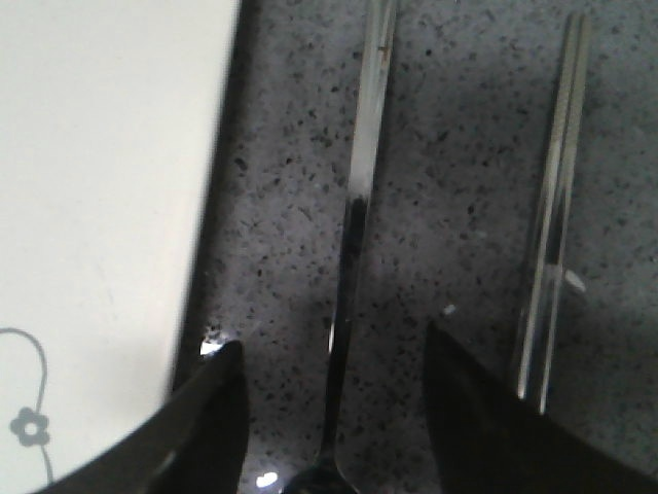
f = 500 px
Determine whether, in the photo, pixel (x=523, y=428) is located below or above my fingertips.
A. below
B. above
A
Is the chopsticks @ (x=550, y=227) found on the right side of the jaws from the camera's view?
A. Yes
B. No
A
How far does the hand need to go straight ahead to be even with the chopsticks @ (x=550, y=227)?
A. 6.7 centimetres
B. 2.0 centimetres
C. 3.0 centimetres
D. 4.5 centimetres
D
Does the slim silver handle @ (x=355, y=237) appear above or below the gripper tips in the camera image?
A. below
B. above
B
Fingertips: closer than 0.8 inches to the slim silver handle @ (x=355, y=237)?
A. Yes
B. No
B
